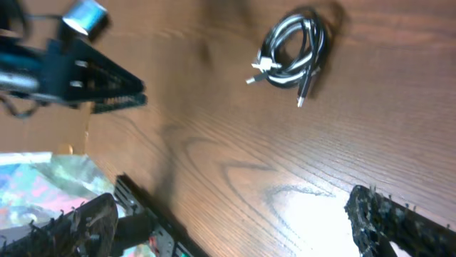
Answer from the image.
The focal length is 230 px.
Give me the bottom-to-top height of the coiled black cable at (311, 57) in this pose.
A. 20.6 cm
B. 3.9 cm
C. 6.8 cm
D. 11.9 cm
B
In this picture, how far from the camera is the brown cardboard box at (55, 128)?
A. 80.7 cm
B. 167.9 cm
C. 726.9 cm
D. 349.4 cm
A
